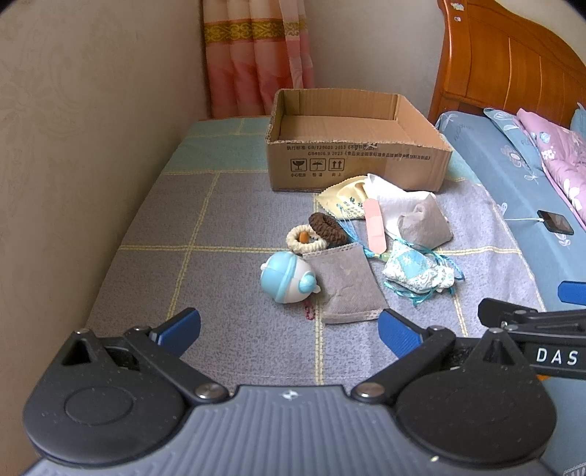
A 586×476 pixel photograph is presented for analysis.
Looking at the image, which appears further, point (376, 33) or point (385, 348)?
point (376, 33)

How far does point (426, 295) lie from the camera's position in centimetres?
25.3

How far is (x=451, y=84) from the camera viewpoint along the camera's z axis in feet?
2.754

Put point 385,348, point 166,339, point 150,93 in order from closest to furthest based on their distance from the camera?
point 166,339 → point 385,348 → point 150,93

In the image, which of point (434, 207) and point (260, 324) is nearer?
point (260, 324)

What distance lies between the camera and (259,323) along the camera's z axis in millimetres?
243

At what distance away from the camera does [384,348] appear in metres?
0.222

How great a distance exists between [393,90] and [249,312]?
124.9 cm

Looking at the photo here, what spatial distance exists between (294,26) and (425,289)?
79.3cm

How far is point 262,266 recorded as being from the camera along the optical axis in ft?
0.791

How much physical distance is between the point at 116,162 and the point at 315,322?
0.332 m

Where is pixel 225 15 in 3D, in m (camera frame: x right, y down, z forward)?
(-0.178, -0.637, 0.537)

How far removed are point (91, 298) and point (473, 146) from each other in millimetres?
1099

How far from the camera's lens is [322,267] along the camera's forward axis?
0.265 metres

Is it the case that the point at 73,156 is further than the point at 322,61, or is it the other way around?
the point at 322,61

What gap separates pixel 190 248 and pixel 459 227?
13.70 inches

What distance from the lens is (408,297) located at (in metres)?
0.250

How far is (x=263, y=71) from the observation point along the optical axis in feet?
2.194

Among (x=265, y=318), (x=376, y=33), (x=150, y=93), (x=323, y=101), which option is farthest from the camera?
(x=376, y=33)

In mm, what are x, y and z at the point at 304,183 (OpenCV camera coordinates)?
(20, -82, 354)

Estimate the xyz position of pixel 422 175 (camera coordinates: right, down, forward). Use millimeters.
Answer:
(182, -97, 336)

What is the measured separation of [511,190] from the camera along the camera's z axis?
1.943 feet

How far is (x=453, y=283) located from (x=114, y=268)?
39.8cm
